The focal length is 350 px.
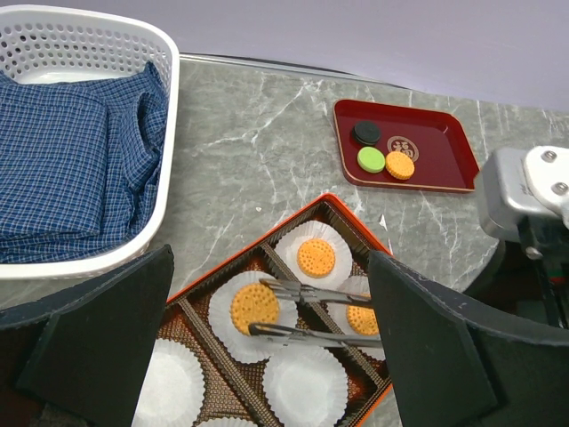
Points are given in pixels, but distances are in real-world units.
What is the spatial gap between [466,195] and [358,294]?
0.27 meters

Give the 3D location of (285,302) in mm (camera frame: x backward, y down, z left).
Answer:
(-384, 96, -3)

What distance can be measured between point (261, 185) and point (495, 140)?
0.46m

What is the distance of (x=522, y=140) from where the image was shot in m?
0.65

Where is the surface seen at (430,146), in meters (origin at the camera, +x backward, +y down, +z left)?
(-0.585, -0.117, -0.249)

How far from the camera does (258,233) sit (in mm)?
441

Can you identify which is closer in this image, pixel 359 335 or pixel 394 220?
pixel 359 335

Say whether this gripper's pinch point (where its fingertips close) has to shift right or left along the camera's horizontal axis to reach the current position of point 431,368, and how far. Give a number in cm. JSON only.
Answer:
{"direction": "right", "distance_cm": 4.2}

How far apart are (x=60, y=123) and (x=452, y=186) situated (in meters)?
0.56

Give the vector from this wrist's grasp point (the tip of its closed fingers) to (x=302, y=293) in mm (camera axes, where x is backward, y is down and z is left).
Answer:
(-220, 64, -27)

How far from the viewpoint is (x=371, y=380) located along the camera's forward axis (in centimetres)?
34.0

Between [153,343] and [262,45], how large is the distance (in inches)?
22.65

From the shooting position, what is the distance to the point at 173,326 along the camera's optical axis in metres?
0.36

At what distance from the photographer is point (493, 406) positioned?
6.3cm

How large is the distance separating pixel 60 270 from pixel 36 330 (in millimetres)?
256

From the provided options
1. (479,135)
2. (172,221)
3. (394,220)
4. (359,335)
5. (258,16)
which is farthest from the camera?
(479,135)

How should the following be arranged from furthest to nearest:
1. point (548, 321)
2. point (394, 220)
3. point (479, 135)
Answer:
point (479, 135) → point (394, 220) → point (548, 321)

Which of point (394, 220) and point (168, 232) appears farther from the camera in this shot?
point (394, 220)

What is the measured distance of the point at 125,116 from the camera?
1.340 ft

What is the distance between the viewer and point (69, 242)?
357mm

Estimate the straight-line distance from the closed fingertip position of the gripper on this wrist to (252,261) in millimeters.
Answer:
260

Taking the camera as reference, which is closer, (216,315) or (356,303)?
(216,315)

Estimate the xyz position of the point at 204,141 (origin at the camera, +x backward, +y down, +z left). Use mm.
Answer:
(-494, -105, 111)

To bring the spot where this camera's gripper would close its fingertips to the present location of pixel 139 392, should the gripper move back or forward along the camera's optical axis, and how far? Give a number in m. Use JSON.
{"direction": "back", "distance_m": 0.032}

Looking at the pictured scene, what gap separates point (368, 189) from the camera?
51.4cm

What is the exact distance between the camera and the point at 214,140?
49.8 cm

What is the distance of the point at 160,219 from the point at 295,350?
19.1 centimetres
